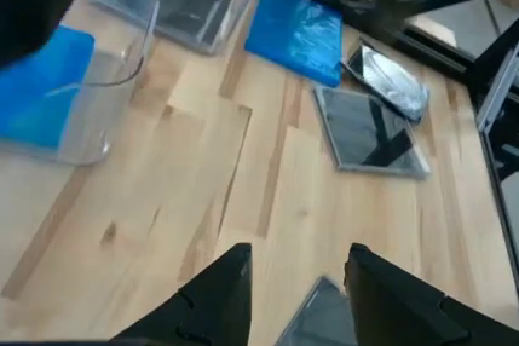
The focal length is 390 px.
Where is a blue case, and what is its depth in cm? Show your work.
Pixel: (295, 32)
Opposite edges: (256, 14), (341, 53)
Size in the image = √((341 − 256)² + (53 − 14)²) = 94 px
Physical size ≈ 13.4 cm
Depth = focal length × physical size ÷ size in the image = 390 × 13.4 ÷ 94 = 55.6 cm
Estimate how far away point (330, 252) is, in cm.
38.7
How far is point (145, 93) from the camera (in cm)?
39.7
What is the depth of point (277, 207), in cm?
38.9
